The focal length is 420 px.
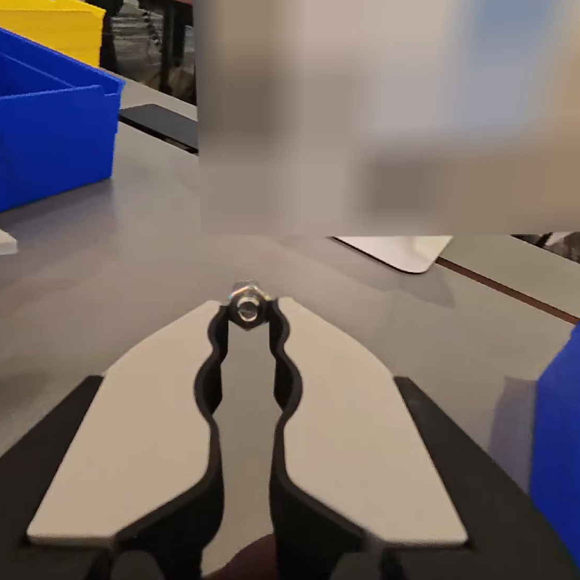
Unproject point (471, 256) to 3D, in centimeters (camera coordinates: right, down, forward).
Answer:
(22.1, -3.6, 56.2)

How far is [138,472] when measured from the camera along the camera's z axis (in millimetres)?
67

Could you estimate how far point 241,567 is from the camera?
0.200 meters

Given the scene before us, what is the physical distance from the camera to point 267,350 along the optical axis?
13.12 inches

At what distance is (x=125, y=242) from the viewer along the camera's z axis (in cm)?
40.2

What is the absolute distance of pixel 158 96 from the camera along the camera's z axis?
0.780 metres

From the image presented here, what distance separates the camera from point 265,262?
1.423 ft

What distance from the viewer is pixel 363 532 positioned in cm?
6.1

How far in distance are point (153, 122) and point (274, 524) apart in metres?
0.699

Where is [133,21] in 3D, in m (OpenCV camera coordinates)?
(-1.731, -2.848, 4.796)

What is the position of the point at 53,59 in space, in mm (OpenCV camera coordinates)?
(-263, -248, 474)

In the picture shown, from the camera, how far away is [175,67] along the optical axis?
2993 millimetres

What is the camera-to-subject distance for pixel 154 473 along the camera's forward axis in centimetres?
6.7
